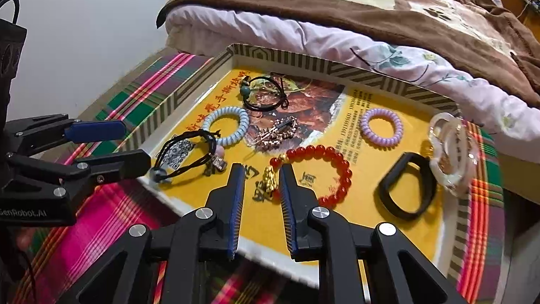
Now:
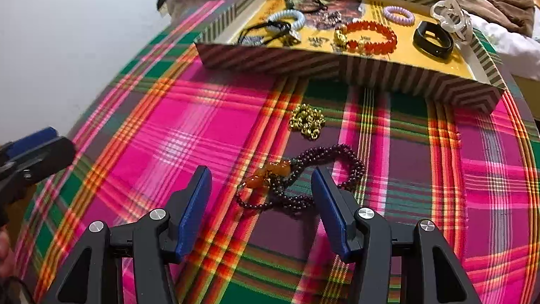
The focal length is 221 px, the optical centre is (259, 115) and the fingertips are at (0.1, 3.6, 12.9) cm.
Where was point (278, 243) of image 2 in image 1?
out of view
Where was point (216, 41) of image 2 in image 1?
[141, 147]
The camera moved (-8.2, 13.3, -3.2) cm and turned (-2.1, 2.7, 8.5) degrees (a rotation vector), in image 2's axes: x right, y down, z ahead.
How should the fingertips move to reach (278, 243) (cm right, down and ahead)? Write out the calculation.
Match in image 1: out of view, so can't triangulate
Depth by eye ≈ 11.2 cm
Right of the camera ≈ 1.1 cm
Down from the camera ≈ 7.4 cm
From the fingertips = (right, down, depth) - fingertips = (1.1, 7.4, 11.2) - (0.1, 3.6, 12.9) = (1.0, 3.8, -1.7) cm
Between the fingers? no
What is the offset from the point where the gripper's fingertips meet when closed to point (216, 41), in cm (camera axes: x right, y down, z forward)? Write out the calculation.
Match in image 1: (141, 147)
Lens distortion: too large to triangulate
Depth by eye ≈ 25.1 cm
Right of the camera ≈ -5.2 cm
Down from the camera ≈ -8.9 cm
From the fingertips = (right, down, depth) - fingertips = (-5.2, -8.9, 25.1) - (0.1, 3.6, 12.9) = (-5.3, -12.5, 12.2) cm
Between the fingers? no
